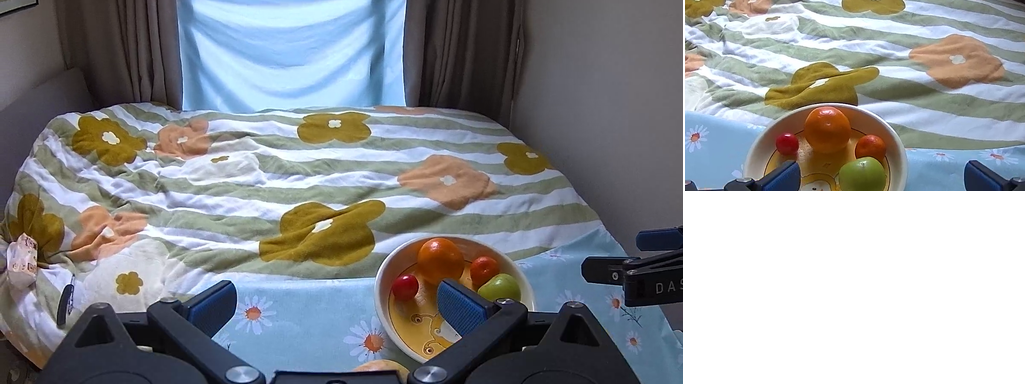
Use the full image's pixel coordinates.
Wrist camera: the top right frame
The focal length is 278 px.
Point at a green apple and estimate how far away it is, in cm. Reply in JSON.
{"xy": [863, 178], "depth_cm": 28.5}
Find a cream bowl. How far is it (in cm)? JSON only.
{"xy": [898, 163], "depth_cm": 32.1}
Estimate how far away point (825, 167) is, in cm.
34.3
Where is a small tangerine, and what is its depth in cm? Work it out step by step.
Pixel: (871, 146)
Edges: (856, 145), (886, 149)
Size in pixels = √((886 - 856)² + (149 - 145)²) = 30 px
Real size ≈ 3.7 cm
Depth = focal length · real size / size in pixels = 278 · 3.7 / 30 = 34.3 cm
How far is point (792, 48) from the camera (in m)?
0.880
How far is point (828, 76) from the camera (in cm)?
75.6
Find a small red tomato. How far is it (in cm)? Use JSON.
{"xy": [787, 143], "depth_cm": 33.9}
